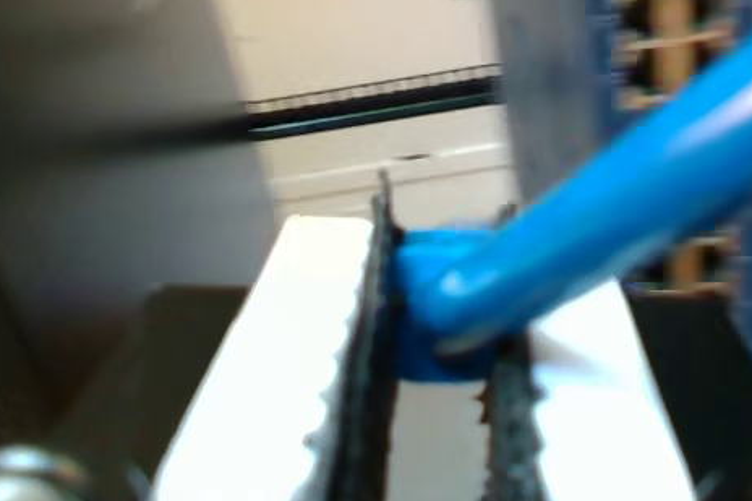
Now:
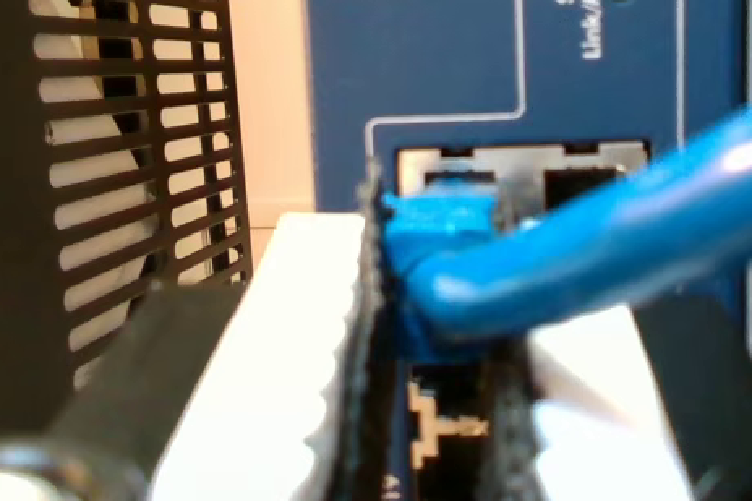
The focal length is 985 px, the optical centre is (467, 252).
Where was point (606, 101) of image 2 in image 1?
out of view
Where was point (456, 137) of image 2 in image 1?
out of view
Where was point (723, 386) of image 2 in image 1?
on the gripper
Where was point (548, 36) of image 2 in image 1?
out of view
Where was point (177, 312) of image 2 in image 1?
on the gripper
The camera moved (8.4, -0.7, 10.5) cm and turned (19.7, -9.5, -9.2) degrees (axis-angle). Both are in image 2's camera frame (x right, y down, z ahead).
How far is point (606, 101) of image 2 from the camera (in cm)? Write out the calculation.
Match in image 1: out of view, so can't triangulate
Estimated depth ≈ 10.4 cm
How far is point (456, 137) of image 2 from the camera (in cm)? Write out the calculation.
Match in image 1: out of view, so can't triangulate
Estimated depth ≈ 10.7 cm
